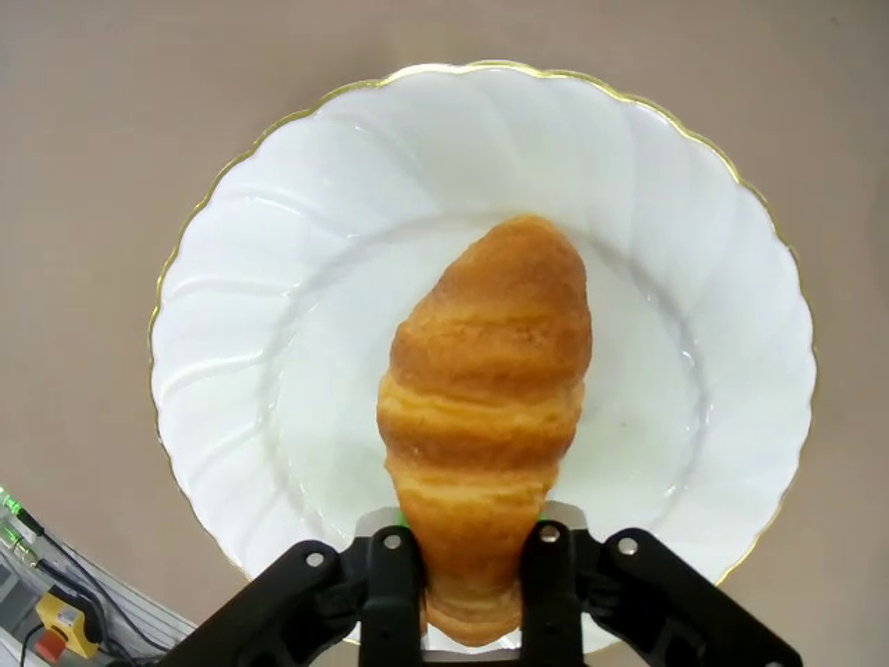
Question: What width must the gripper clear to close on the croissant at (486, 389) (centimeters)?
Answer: roughly 4.5 centimeters

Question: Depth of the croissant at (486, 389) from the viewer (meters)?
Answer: roughly 0.105 meters

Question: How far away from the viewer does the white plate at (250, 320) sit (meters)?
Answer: roughly 0.141 meters

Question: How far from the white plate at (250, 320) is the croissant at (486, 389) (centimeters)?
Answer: roughly 7.7 centimeters

